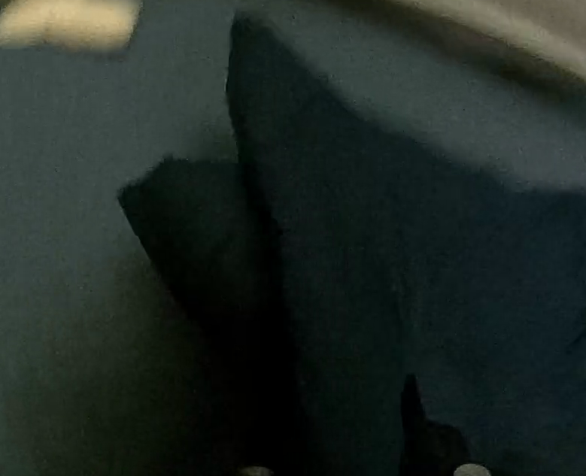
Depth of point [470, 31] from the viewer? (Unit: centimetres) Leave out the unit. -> 56.6
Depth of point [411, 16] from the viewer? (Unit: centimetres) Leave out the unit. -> 55.9
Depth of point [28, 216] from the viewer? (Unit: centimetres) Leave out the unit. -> 22.9
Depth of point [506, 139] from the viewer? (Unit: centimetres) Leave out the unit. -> 48.7
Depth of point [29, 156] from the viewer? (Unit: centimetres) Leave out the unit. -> 24.9
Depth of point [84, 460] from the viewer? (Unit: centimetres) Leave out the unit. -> 17.6
